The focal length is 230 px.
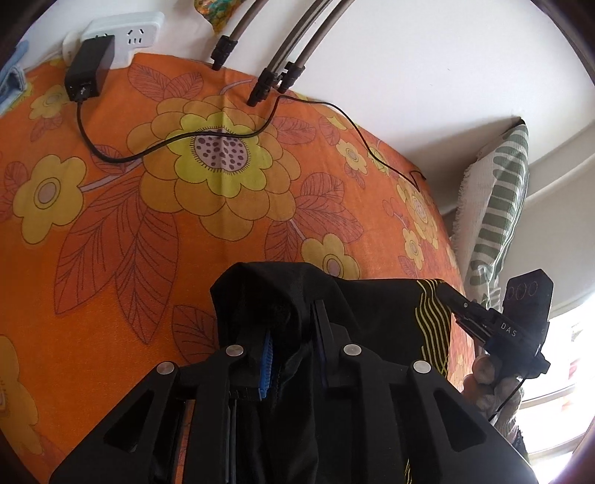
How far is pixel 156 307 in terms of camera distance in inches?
4.58

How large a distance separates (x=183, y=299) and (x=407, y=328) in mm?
192

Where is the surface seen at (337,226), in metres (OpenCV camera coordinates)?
(0.046, -0.021, 0.236)

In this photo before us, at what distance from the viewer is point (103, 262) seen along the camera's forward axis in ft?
0.343

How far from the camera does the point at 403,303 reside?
0.664ft

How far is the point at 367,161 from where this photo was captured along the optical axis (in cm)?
35.4

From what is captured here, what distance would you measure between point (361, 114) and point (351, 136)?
76 millimetres

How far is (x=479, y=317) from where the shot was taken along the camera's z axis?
16.6 centimetres

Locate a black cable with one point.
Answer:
[178, 136]

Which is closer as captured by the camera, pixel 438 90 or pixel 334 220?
pixel 334 220

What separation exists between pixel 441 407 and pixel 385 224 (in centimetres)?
27.9

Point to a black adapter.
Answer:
(87, 75)

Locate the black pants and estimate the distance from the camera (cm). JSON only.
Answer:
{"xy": [372, 309], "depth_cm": 18.8}

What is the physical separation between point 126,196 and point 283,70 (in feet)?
0.918

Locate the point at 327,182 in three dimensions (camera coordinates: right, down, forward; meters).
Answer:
(0.040, -0.074, 0.257)

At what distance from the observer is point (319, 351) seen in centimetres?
8.0

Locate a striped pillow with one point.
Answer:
(498, 208)

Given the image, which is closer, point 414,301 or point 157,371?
point 157,371

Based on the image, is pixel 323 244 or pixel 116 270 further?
pixel 323 244

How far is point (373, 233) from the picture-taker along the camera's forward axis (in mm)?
273

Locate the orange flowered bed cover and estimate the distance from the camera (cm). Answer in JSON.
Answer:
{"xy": [185, 231], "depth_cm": 14.5}

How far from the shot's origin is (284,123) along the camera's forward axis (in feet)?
0.846

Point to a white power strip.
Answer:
[126,31]
